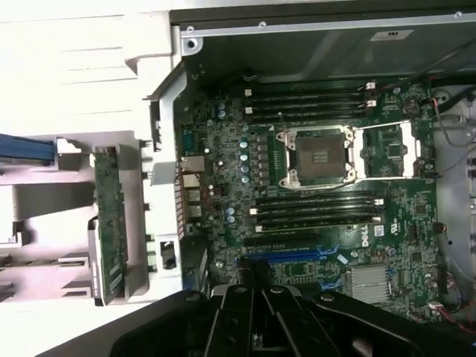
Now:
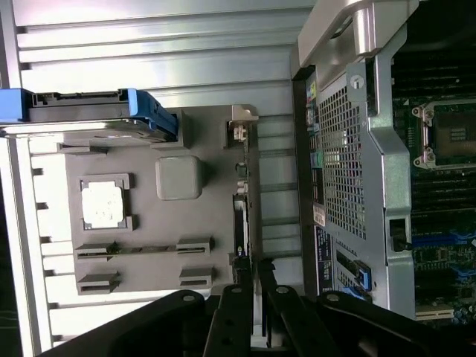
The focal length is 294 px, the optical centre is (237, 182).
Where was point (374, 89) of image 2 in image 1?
[158, 128]
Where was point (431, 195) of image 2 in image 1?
[297, 214]
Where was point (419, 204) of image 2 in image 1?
[287, 221]
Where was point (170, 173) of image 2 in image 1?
out of view
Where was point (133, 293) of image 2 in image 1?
[28, 302]
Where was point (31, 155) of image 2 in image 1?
out of view
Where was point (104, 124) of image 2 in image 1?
out of view
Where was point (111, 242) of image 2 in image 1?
[5, 256]
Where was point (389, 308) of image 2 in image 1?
hidden
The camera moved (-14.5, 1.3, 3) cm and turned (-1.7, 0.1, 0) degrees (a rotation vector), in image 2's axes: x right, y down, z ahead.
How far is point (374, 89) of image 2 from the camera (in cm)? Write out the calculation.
Match in image 1: (158, 128)
Lens distortion: small
With the camera's turn undone = (158, 128) rotated by (1.7, -0.1, 0) degrees = (157, 119)
Disparity in x = 157 - 374 = -217 px
Pixels from centre = 157 - 237 = -80 px
Depth = (focal length × move right - pixels from centre × move ahead) / disparity = (294 × (-14.5) - (-80) × 3) / (-217) = (-4263 - (-240)) / (-217) = -4023 / (-217) = 18.5 cm
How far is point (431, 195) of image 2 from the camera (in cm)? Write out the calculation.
Match in image 1: (297, 214)
Lens distortion: small
With the camera's turn undone = (297, 214) rotated by (1.7, -0.1, 0) degrees = (296, 205)
Disparity in x = 296 - 431 = -135 px
Pixels from centre = 296 - 237 = 59 px
Depth = (focal length × move right - pixels from centre × move ahead) / disparity = (294 × (-14.5) - 59 × 3) / (-135) = (-4263 - 177) / (-135) = -4440 / (-135) = 32.9 cm
